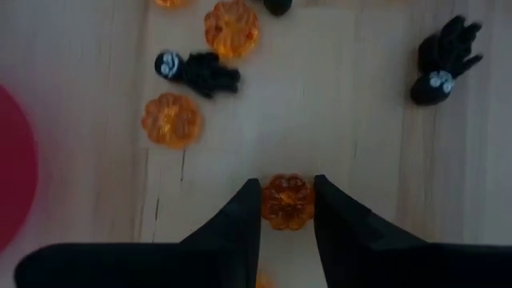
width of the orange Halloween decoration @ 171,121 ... 0.024 m
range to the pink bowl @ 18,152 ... 0.118 m
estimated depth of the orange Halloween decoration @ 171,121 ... 0.111 m
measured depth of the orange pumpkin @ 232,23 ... 0.109 m
